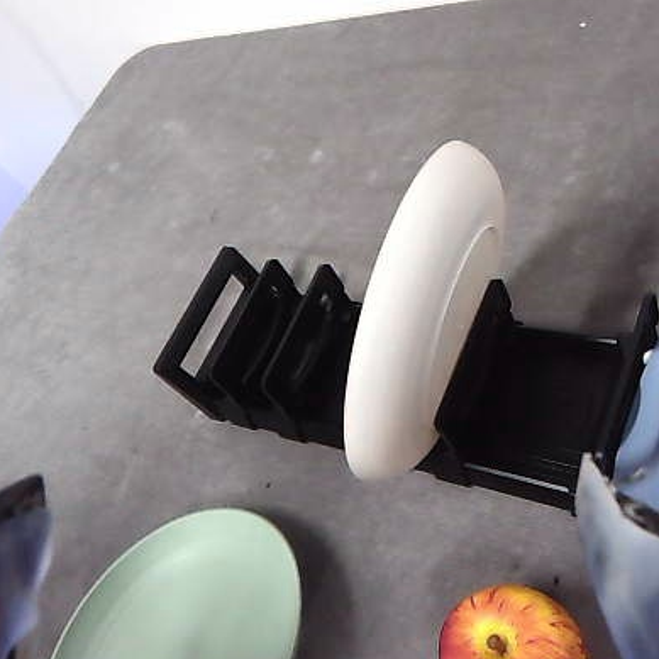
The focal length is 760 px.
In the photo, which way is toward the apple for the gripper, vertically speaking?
down
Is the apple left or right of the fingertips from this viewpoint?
right
